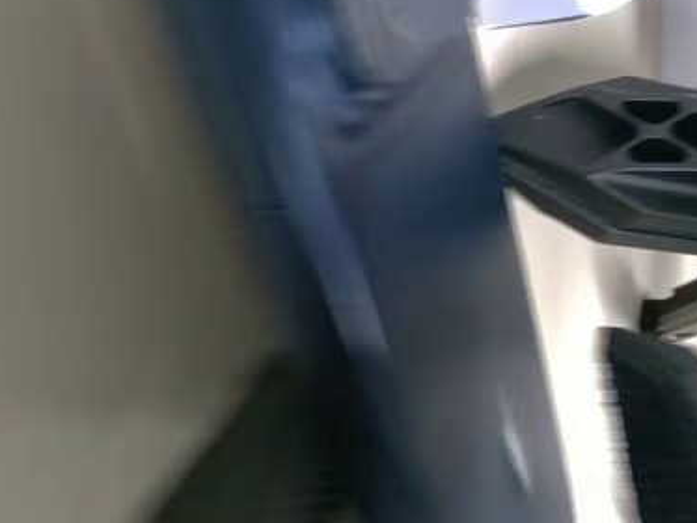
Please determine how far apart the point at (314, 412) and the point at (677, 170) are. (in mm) 88 mm
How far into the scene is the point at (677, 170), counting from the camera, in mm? 130 mm
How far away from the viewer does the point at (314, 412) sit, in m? 0.080 m
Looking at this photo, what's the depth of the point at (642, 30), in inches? 7.7 in
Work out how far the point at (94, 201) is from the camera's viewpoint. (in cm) 7.7 cm
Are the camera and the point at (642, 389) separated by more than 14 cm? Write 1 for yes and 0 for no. 0
